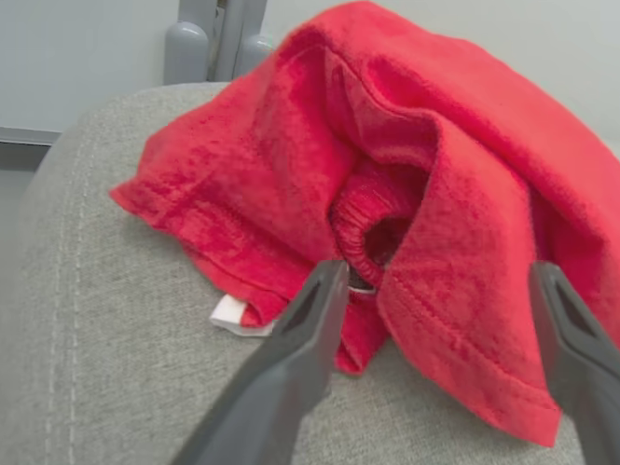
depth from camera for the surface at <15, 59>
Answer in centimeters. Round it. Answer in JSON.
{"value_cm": 54}
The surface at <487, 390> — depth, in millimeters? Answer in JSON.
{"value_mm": 126}
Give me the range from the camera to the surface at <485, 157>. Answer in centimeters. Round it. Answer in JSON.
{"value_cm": 11}
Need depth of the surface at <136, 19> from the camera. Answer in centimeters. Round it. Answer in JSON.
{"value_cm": 52}
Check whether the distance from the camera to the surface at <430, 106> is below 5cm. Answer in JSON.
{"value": false}
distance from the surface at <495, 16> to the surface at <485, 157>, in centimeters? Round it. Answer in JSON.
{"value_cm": 55}
